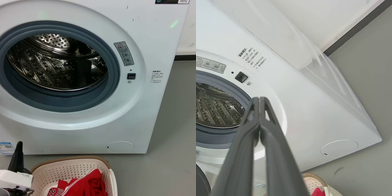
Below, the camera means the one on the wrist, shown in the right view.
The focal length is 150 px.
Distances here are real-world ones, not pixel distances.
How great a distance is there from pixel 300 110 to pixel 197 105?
0.60 meters

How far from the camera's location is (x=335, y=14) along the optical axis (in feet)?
2.67

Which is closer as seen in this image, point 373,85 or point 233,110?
point 373,85

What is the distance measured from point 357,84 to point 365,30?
0.33 metres

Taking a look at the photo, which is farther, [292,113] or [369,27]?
[369,27]

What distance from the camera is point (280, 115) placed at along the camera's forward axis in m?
0.40

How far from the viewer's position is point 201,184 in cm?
49.9

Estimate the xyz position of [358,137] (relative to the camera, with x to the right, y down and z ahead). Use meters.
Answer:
(0.183, 0.117, 0.498)

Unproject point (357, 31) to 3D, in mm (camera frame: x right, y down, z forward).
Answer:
(335, -362, 886)

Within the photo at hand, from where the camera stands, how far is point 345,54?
2.893 feet

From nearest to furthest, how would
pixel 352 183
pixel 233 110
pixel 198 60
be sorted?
pixel 198 60, pixel 352 183, pixel 233 110

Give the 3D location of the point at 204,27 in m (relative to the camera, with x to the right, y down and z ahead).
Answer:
(-0.147, -0.119, 0.220)

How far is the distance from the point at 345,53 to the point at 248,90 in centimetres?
69.5

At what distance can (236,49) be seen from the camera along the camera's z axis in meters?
0.26

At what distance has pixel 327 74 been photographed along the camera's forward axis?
0.53 meters

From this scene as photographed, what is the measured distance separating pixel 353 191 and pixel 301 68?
1.442 ft

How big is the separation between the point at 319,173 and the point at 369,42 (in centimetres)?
64.6

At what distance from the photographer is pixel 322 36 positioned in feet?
2.91

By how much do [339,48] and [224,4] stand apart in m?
0.81

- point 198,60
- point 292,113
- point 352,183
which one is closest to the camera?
point 198,60

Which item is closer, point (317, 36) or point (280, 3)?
point (280, 3)

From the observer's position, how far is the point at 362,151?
0.57 meters

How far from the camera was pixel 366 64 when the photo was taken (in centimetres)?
75.2
